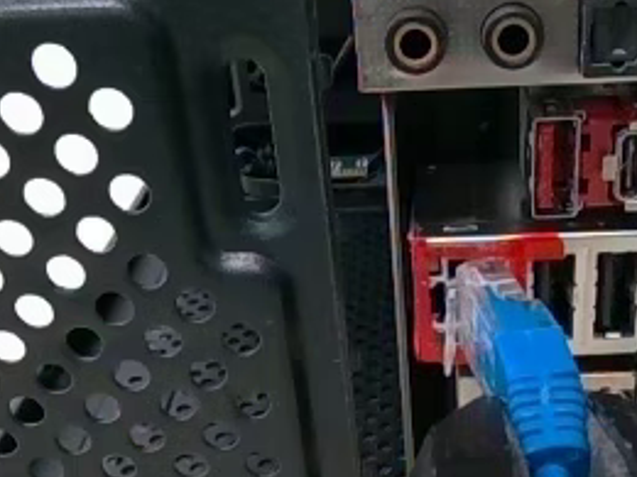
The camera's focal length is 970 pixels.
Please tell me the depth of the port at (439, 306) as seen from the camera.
12.8 cm
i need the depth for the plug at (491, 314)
10.9 cm
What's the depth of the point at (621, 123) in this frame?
11.7 cm
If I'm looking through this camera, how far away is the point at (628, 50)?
11.0 cm
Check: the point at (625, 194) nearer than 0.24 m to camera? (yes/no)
yes
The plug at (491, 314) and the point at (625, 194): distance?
2.6 cm
